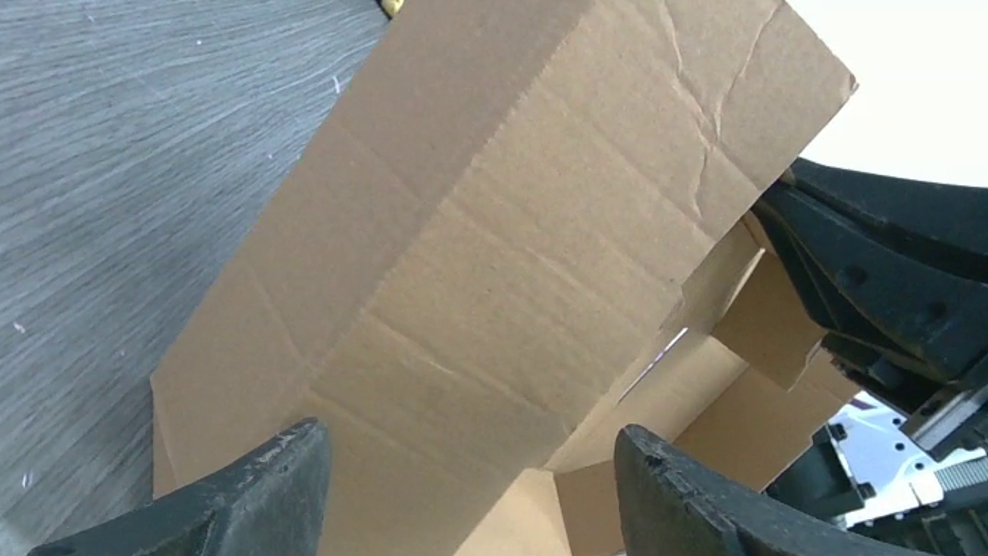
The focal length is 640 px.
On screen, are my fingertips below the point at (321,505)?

no

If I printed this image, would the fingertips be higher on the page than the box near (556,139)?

no

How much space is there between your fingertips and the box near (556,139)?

6.8 cm

